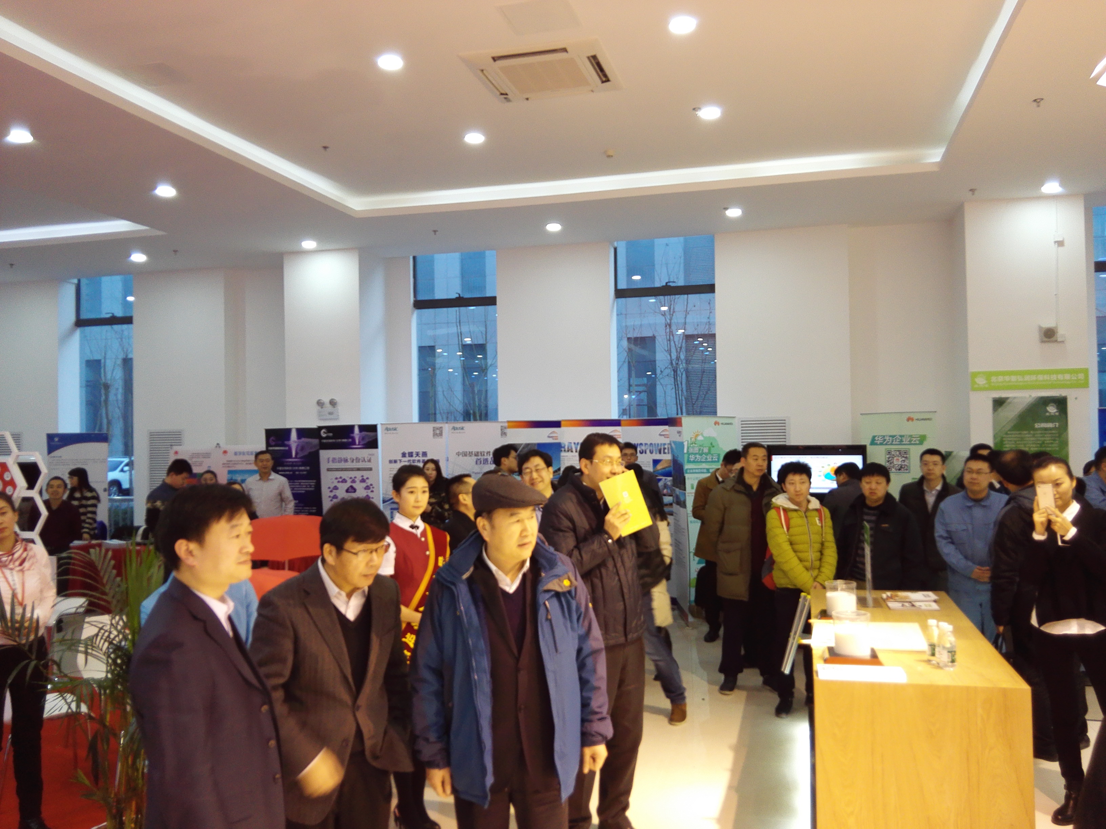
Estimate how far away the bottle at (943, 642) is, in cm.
380.0
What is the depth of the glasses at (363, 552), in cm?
282.0
